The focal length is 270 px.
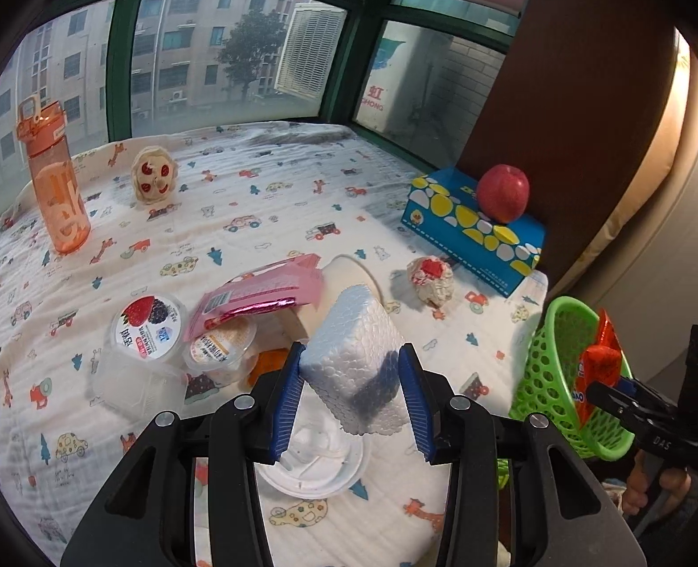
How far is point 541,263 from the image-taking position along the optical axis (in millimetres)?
441

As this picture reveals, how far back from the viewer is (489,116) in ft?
1.296

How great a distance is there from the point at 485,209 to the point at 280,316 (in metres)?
0.310

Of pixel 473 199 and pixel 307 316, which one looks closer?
pixel 307 316

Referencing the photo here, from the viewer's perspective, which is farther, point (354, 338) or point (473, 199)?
point (473, 199)

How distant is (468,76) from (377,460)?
4.427 ft

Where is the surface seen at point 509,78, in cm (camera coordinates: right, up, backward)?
(28.9, 37.0, -32.7)

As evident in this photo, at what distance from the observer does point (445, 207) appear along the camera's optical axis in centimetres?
37.5

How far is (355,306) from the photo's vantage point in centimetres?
12.7

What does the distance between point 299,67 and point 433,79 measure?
1.974ft

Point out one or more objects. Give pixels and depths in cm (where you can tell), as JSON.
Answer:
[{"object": "white lid", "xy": [316, 465], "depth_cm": 18.5}, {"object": "orange bottle", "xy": [55, 180]}, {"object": "patterned bedsheet", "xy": [271, 202], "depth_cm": 40.7}, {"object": "tipped paper cup", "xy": [347, 278]}, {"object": "blue box", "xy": [476, 229], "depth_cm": 35.6}, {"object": "white foam block", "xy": [356, 363], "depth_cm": 10.9}]

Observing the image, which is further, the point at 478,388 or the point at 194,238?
the point at 194,238

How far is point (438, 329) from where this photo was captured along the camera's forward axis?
0.310 metres

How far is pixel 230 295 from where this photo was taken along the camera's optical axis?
219mm

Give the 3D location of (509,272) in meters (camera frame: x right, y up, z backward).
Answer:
(0.234, 0.016, -0.353)

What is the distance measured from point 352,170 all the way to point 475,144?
263 millimetres

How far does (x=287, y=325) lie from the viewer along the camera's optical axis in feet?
0.829

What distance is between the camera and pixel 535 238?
1.170 feet
